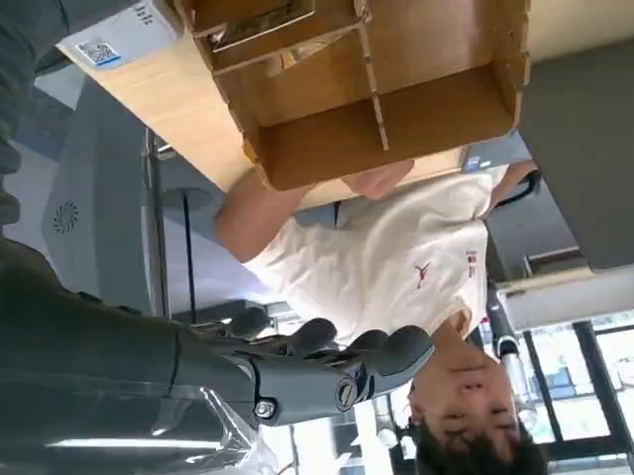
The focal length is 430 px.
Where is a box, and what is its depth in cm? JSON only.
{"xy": [403, 93], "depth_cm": 34.5}
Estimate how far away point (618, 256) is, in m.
0.339
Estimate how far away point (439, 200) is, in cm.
86.7
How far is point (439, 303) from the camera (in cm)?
87.3
